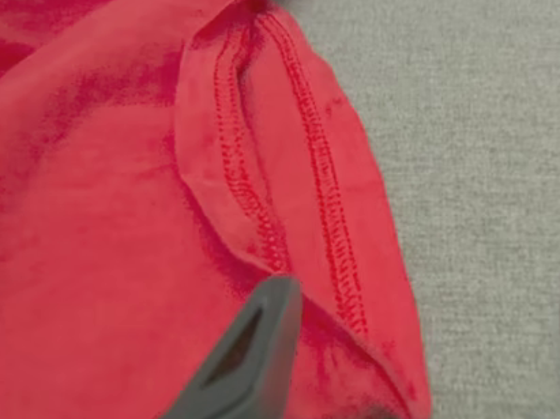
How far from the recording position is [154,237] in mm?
164

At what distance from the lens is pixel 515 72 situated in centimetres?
20.6

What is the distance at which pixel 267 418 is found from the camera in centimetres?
8.7

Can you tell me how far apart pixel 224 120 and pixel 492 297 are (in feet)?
0.282

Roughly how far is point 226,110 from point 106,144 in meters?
0.031

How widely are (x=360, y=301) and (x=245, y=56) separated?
0.341 feet

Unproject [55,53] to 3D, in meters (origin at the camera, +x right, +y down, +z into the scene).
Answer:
(-0.061, -0.043, 0.209)

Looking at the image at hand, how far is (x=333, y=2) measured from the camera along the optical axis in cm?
26.7

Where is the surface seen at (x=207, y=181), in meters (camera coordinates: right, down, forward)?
(-0.017, -0.007, 0.169)

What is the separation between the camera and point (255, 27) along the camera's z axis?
23.4 cm

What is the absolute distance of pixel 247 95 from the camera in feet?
0.665

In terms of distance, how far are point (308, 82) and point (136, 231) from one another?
0.237ft

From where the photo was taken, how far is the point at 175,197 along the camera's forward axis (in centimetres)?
17.3

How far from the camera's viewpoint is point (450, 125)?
7.43 inches

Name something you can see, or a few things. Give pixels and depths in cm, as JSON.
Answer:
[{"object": "jersey", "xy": [60, 236], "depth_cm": 16.7}]

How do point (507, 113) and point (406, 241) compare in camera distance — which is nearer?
point (406, 241)

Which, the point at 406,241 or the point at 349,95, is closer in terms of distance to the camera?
the point at 406,241

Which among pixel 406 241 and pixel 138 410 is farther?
pixel 406 241
